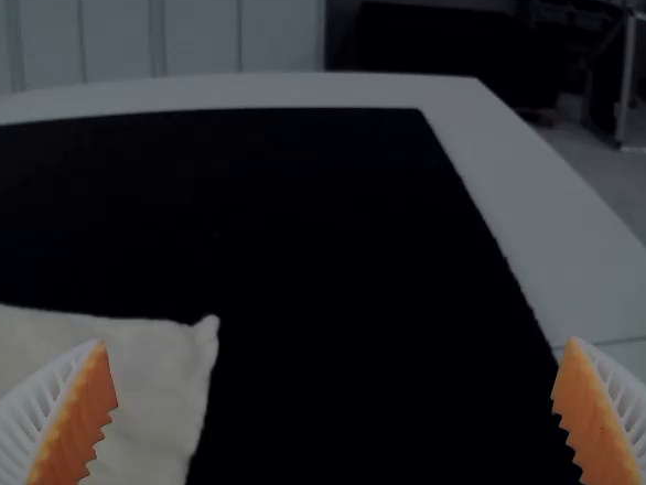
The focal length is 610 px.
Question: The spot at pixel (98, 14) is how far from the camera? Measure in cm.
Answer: Approximately 324.0 cm.

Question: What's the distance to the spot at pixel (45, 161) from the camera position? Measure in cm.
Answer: Approximately 69.0 cm.

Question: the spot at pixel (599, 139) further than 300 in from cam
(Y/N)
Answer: N.

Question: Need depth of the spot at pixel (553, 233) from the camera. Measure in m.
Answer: Approximately 0.593 m.

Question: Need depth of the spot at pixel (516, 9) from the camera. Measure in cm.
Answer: Approximately 380.6 cm.

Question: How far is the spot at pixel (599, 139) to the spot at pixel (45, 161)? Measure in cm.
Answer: Approximately 319.8 cm.

